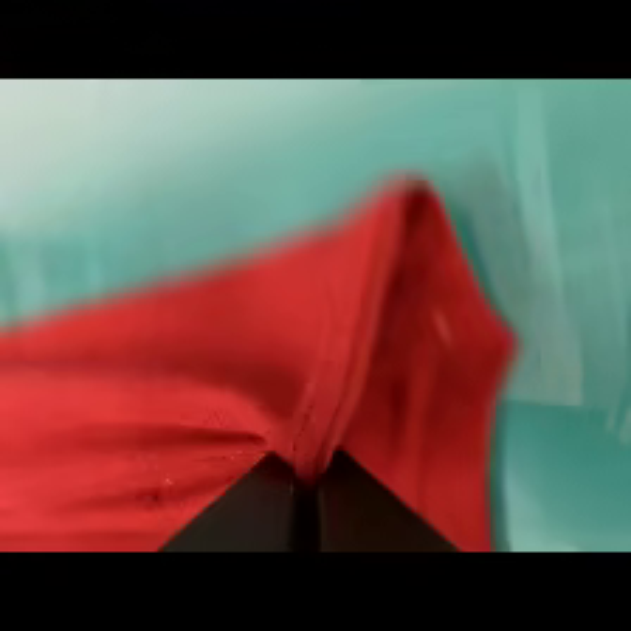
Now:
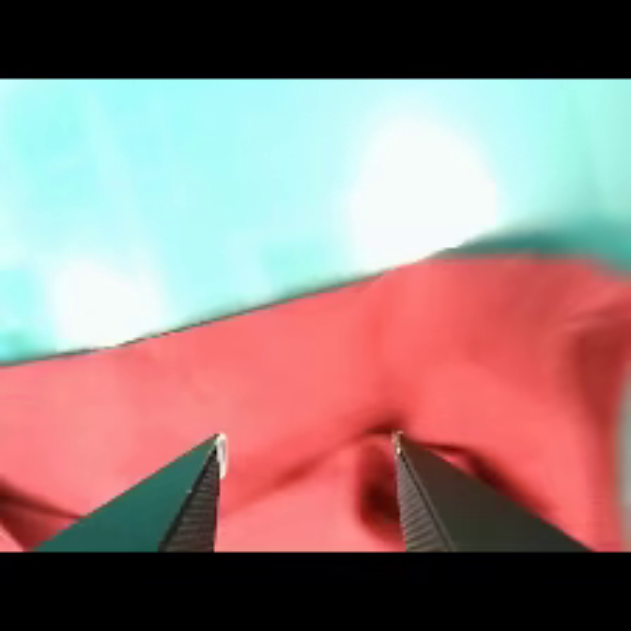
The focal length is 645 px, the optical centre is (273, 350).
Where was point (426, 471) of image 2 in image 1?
on the gripper
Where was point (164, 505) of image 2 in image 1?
on the gripper
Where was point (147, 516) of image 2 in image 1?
on the gripper
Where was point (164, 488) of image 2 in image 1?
on the gripper
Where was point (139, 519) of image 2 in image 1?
on the gripper
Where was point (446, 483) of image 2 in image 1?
on the gripper
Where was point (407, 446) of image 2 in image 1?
on the gripper
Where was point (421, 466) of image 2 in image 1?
on the gripper
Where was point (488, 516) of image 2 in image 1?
on the gripper
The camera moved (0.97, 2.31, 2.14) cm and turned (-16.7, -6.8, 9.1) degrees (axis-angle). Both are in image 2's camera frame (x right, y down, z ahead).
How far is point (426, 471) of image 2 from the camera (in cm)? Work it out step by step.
Same point in image 1: it moves with the camera, so can't triangulate
Depth ≈ 13.9 cm
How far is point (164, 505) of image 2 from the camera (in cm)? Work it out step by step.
Same point in image 1: it moves with the camera, so can't triangulate
Depth ≈ 12.4 cm
